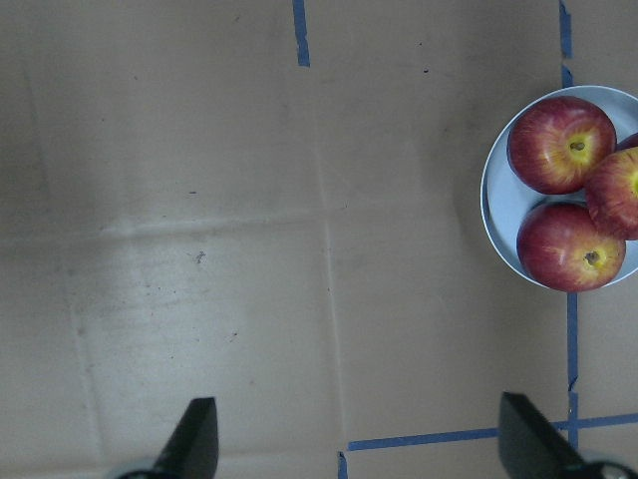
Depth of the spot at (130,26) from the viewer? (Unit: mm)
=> Its depth is about 407 mm.
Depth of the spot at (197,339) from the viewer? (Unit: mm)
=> Its depth is about 449 mm.
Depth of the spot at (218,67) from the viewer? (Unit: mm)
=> Its depth is about 412 mm.
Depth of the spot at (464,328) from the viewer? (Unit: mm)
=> Its depth is about 449 mm.
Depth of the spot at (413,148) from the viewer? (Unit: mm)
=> Its depth is about 424 mm.
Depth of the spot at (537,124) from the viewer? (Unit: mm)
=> Its depth is about 361 mm.
